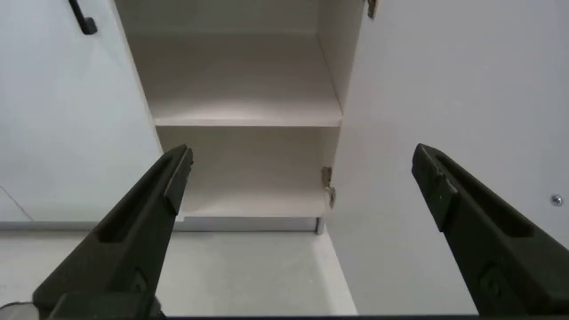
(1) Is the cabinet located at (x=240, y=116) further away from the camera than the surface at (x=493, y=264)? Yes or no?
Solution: Yes.
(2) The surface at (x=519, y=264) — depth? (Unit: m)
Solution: Approximately 0.068m.
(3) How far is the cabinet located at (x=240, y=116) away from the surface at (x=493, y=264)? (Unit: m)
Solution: Approximately 0.522m.
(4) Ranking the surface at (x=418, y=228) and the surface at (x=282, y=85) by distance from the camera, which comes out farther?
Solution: The surface at (x=282, y=85).
